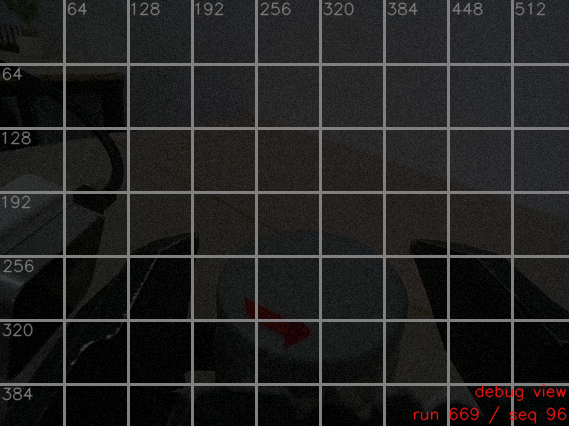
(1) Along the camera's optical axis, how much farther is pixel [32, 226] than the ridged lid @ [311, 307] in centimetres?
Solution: 3.1
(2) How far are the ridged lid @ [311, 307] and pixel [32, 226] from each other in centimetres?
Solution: 9.2
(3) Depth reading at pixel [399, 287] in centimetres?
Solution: 8.3
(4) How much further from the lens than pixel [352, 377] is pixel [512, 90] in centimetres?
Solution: 50.8
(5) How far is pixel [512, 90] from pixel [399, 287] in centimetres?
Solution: 64.8
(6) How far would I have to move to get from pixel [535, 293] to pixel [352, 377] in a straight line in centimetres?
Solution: 3.9
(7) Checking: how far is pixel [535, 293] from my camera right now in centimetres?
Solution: 6.5
